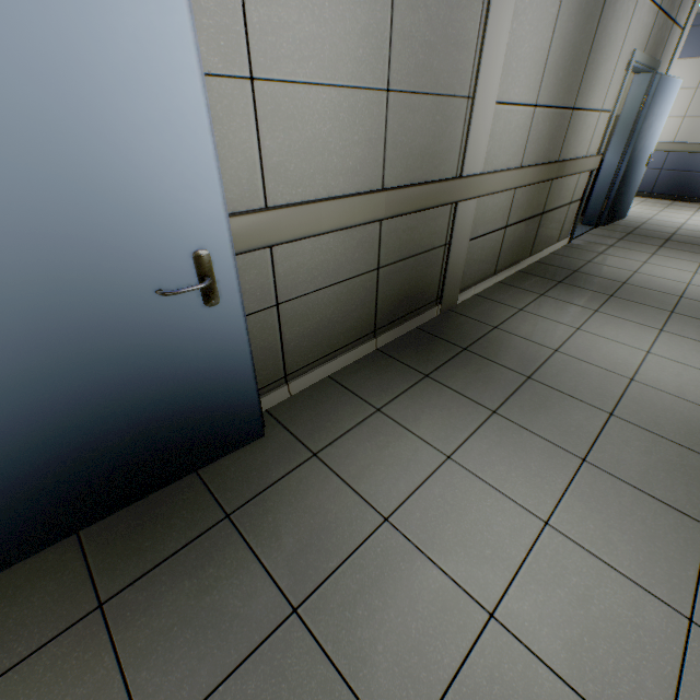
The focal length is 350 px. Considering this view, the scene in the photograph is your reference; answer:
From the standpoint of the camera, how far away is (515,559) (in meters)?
1.42

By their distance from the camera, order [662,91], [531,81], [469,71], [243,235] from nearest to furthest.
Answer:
[243,235] < [469,71] < [531,81] < [662,91]

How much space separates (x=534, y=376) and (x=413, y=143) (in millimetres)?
1729

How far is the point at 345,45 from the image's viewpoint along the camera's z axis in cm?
159

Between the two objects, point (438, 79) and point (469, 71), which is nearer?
point (438, 79)

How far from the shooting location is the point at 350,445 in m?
1.91

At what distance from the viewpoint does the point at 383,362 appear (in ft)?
8.44

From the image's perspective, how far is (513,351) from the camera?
8.89ft

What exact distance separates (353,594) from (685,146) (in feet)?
35.9

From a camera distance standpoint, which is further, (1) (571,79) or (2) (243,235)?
(1) (571,79)

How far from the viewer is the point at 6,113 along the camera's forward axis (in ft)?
2.83

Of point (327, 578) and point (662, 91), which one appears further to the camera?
point (662, 91)

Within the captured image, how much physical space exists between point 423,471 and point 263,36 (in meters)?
2.00

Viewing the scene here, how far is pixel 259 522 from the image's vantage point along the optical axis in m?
1.54

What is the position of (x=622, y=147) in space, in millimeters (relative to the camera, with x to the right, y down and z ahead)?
(4099, -3048, 5258)

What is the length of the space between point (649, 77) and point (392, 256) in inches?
215

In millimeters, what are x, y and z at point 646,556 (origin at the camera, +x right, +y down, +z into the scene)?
(1217, 845, 1435)

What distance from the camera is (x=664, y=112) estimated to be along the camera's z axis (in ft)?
17.8

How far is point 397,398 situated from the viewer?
7.34ft

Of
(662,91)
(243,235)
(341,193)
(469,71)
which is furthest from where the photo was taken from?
(662,91)

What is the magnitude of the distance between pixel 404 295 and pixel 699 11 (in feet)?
31.4

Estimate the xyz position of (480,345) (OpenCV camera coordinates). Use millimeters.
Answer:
(1040, -39, 2785)

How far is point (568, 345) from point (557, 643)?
217 cm
